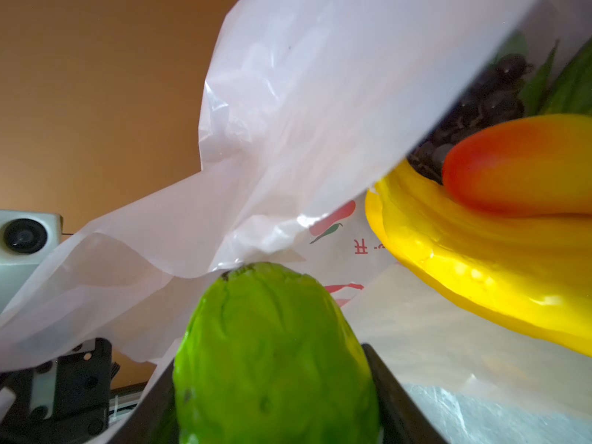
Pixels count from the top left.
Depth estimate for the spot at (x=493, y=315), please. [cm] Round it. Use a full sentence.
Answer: The depth at the spot at (x=493, y=315) is 15 centimeters.
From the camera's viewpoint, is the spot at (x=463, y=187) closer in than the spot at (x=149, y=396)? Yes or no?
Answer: No
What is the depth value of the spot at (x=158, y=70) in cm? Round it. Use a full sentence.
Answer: The distance from the camera to the spot at (x=158, y=70) is 45 centimeters.
